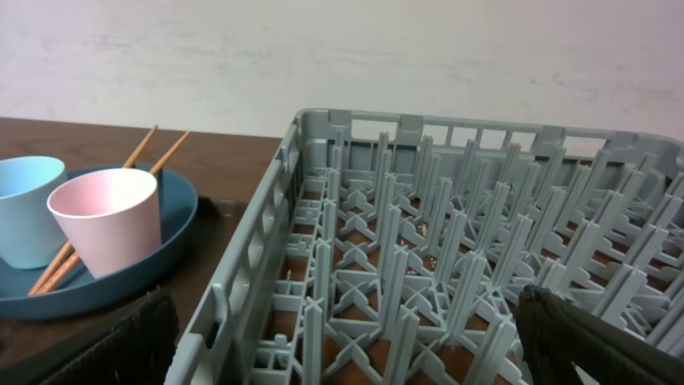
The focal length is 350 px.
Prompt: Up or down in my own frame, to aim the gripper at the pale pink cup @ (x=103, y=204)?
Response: It's down in the gripper's frame.

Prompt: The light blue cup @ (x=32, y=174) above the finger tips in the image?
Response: Yes.

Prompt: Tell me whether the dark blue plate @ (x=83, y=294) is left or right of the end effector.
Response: Should be left.

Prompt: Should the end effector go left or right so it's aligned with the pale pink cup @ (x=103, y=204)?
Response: left

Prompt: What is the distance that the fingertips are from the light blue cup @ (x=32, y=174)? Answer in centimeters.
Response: roughly 35.9 cm

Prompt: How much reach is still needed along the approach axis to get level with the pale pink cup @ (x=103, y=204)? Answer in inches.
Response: About 7.8 in.

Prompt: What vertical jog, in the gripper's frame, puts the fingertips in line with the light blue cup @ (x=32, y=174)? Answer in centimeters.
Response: Move the gripper 4.6 cm down.

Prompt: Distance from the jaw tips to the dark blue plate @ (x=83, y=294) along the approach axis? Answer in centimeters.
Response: About 12.3 cm along the axis.

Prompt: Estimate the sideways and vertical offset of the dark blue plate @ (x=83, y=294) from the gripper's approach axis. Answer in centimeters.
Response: Move 18.7 cm left and 10.2 cm down.

